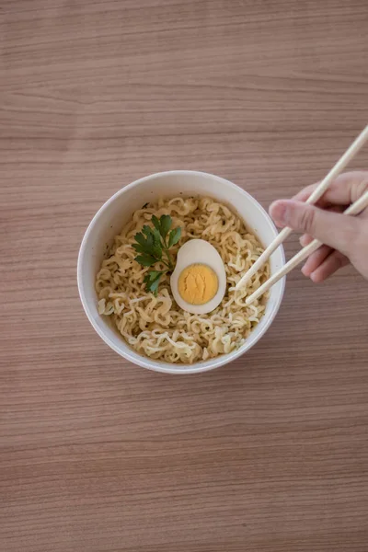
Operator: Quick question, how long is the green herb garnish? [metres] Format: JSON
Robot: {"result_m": 0.057}
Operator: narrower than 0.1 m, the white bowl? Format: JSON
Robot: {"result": false}
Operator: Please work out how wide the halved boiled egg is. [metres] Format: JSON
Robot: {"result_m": 0.040}
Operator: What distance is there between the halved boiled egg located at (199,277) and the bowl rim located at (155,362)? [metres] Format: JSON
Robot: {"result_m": 0.075}
